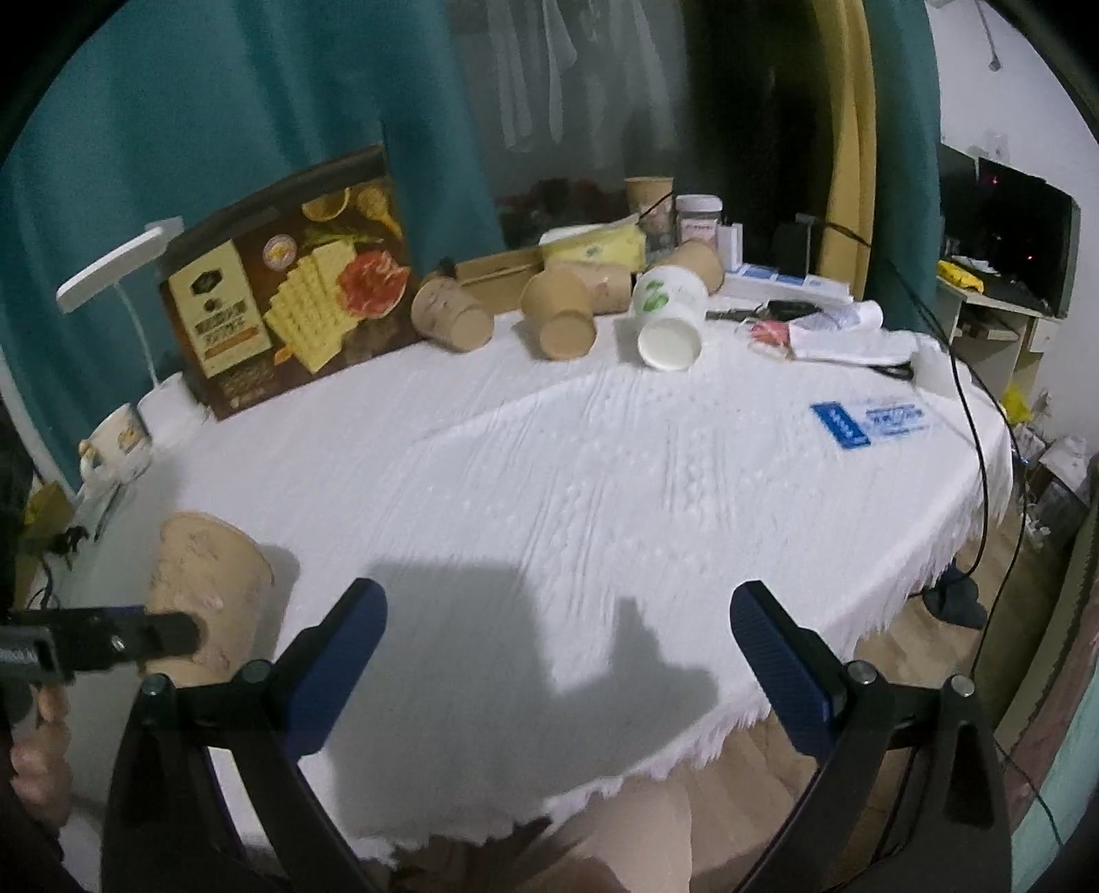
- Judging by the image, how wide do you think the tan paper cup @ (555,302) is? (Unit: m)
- 0.06m wide.
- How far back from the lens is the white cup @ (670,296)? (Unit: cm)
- Roughly 32cm.
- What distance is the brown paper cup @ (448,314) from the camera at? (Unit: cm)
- Depth: 41cm.
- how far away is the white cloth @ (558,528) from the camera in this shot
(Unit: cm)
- Its depth is about 23cm.
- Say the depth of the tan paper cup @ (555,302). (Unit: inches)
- The camera is 14in from the tan paper cup @ (555,302).
